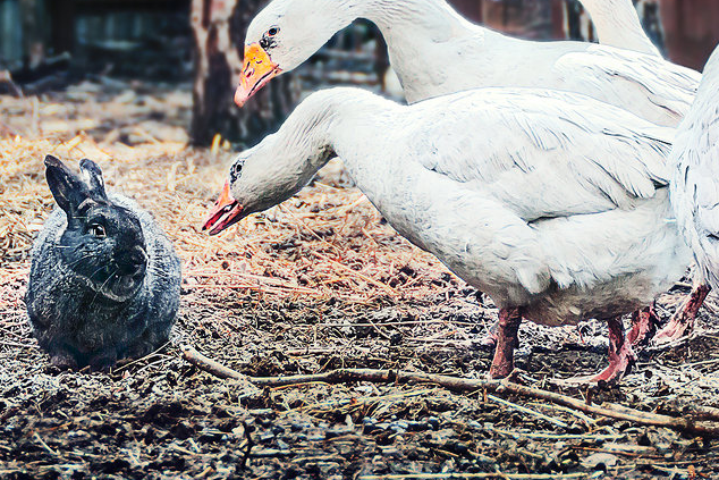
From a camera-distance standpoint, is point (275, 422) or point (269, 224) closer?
point (275, 422)

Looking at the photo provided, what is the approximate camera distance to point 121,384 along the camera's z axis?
399cm

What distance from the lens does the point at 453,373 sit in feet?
13.5

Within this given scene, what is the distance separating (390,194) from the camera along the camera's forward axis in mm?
3934

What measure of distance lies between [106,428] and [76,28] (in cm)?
761

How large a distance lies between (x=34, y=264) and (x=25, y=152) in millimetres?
3005

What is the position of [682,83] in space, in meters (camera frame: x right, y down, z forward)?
(1.07, -0.52, 4.55)

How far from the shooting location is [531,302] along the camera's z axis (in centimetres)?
391

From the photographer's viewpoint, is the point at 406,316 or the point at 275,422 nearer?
the point at 275,422

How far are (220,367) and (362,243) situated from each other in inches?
61.1

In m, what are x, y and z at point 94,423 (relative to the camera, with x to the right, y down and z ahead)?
(-0.69, 0.48, 3.68)

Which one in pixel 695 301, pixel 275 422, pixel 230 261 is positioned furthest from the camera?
pixel 230 261

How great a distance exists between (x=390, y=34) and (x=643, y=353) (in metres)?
1.37

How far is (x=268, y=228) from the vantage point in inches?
224

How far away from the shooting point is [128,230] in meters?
4.01

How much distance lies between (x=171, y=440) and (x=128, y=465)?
18 cm

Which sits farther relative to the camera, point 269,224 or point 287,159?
point 269,224

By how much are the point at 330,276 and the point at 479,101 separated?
130 centimetres

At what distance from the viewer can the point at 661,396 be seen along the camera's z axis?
3884 mm

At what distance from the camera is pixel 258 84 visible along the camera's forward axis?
465cm

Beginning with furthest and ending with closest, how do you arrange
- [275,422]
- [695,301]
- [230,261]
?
[230,261], [695,301], [275,422]

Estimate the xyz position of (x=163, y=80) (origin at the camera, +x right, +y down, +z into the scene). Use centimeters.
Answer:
(-138, -113, 978)

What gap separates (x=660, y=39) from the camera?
22.5 ft
